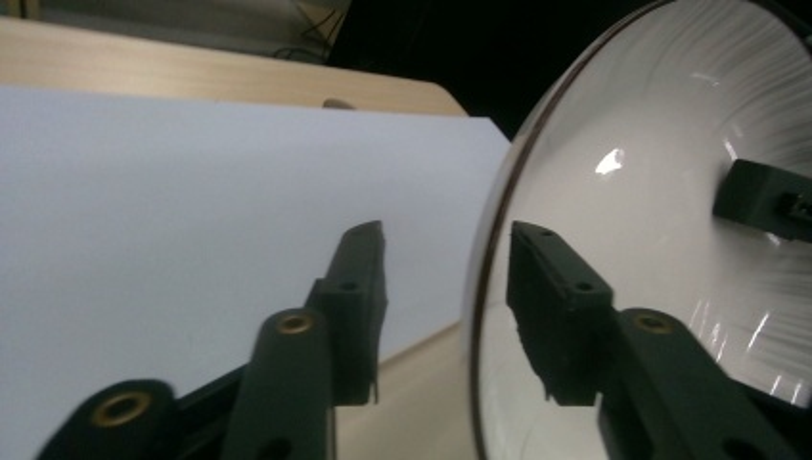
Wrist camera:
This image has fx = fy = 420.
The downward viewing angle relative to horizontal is 36 degrees.
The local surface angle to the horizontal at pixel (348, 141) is 4 degrees.
